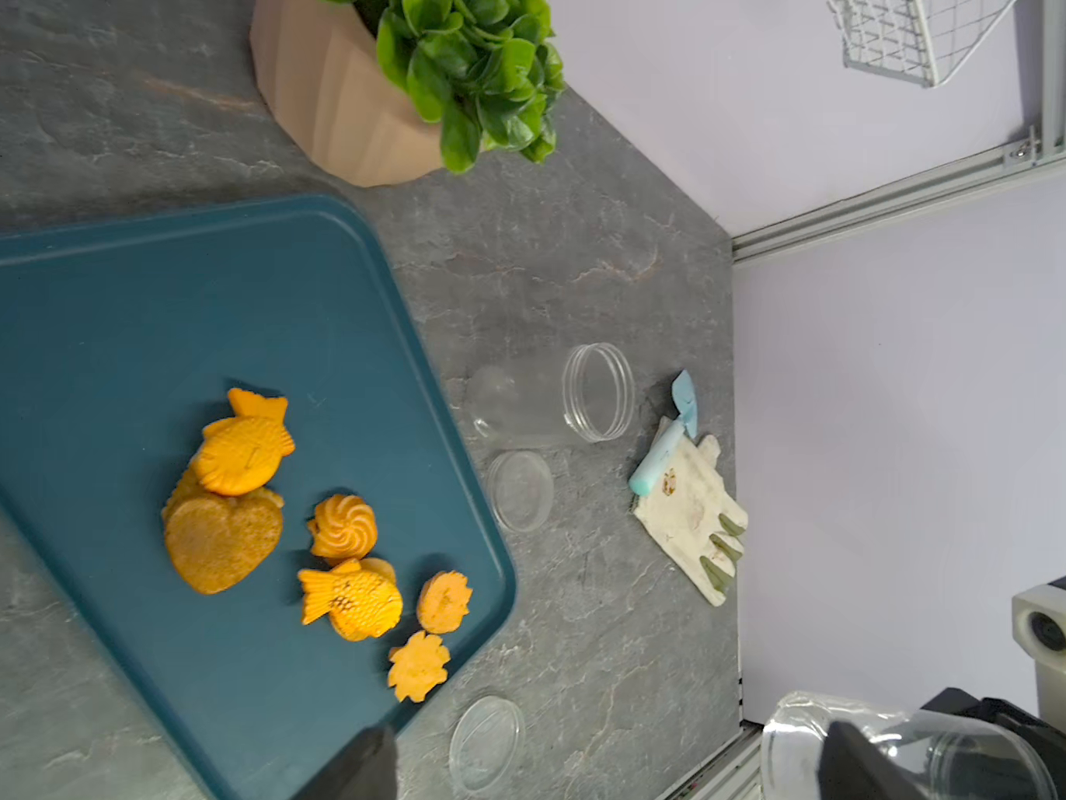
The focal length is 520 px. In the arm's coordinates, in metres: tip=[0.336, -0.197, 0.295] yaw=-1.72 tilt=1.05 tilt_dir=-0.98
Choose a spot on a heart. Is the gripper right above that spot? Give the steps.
Heart: at (219, 532)
Spot straight below the gripper: (171, 626)
Gap right in the image ≈ 0.009 m
Gap up in the image ≈ 0.043 m
Image right, in the arm's axes = (cos(yaw), sin(yaw)) = (cos(-1.72), sin(-1.72)) = (-0.149, -0.989)
Image up, in the arm's axes = (-sin(yaw), cos(yaw)) = (0.989, -0.149)
Move = gap right × image right + gap up × image up = 0.009 × (-0.149, -0.989) + 0.043 × (0.989, -0.149) = (0.041, -0.015) m
New position = tip + move = (0.336, -0.197) + (0.041, -0.015) = (0.377, -0.212) m
Length of the move = √(0.041² + (-0.015)²) = 0.044 m
Lined up (within 0.02 m)? 0.044 ≥ 0.02, so no
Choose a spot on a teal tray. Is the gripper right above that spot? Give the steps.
Teal tray: at (74, 341)
Spot straight below the gripper: (171, 626)
Gap right in the image ≈ -0.049 m
Gap up in the image ≈ 0.122 m
Image right, in the arm's axes = (cos(yaw), sin(yaw)) = (cos(-1.72), sin(-1.72)) = (-0.149, -0.989)
Image up, in the arm's axes = (-sin(yaw), cos(yaw)) = (0.989, -0.149)
Move = gap right × image right + gap up × image up = -0.049 × (-0.149, -0.989) + 0.122 × (0.989, -0.149) = (0.128, 0.030) m
New position = tip + move = (0.336, -0.197) + (0.128, 0.030) = (0.464, -0.167) m
Length of the move = √(0.128² + 0.030²) = 0.131 m
Lined up (within 0.02 m)? 0.131 ≥ 0.02, so no
